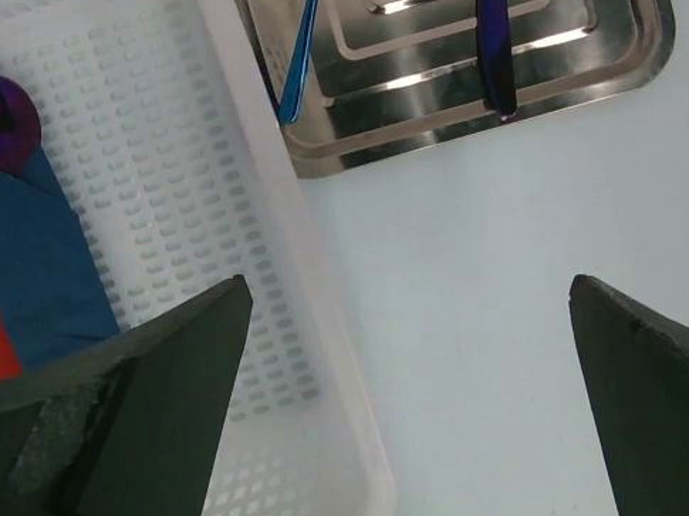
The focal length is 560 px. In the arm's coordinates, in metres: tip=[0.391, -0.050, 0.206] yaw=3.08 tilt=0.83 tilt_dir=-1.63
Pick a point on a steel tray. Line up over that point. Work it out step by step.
Steel tray: pixel (658, 20)
Where the gripper would land: (410, 236)
Offset right in the picture ≈ 0.149 m
Offset up in the picture ≈ 0.130 m
Picture right, in the arm's axes = (cos(yaw), sin(yaw)) = (cos(3.08), sin(3.08)) = (-0.998, 0.062)
Picture up, in the arm's axes = (-sin(yaw), cos(yaw)) = (-0.062, -0.998)
Move = offset right · picture right + offset up · picture up = 0.149 · (-0.998, 0.062) + 0.130 · (-0.062, -0.998) = (-0.157, -0.121) m
New position = tip + move = (0.391, -0.050) + (-0.157, -0.121) = (0.234, -0.171) m
Length of the move = √((-0.157)² + (-0.121)²) = 0.198 m
Lined up before moving (within 0.02 m)? 0.198 ≥ 0.02, so no
